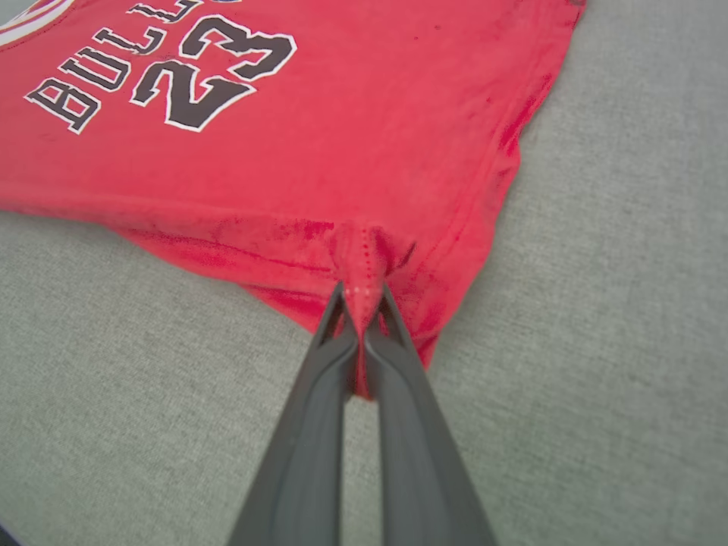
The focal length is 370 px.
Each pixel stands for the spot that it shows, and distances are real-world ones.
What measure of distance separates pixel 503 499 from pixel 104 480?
156 millimetres

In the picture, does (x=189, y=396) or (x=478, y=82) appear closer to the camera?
(x=189, y=396)

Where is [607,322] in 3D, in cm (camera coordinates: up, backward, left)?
(-1.9, -14.3, -9.3)

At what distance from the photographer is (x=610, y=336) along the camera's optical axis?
0.141 metres

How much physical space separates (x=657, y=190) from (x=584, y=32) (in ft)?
0.383

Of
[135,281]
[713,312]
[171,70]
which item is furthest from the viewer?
[171,70]

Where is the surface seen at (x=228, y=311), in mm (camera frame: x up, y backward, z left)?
(-17, -161, 59)

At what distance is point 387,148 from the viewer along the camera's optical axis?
0.182m

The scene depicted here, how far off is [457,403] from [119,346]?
0.148m

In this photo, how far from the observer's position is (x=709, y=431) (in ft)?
0.412

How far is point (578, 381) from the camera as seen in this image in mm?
136

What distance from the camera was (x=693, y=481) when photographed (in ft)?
0.397

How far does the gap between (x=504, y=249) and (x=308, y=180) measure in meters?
0.095

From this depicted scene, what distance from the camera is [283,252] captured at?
163mm

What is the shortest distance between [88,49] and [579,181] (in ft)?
1.072

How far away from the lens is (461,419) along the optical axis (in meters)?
0.136

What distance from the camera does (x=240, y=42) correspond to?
9.03 inches

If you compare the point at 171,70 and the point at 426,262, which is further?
the point at 171,70

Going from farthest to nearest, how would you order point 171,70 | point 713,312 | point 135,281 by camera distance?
1. point 171,70
2. point 135,281
3. point 713,312

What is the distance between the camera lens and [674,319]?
141mm

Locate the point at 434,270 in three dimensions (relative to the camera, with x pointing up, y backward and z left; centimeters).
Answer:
(0.1, -15.1, -2.9)

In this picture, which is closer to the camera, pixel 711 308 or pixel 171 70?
pixel 711 308

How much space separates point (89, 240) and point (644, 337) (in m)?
0.255
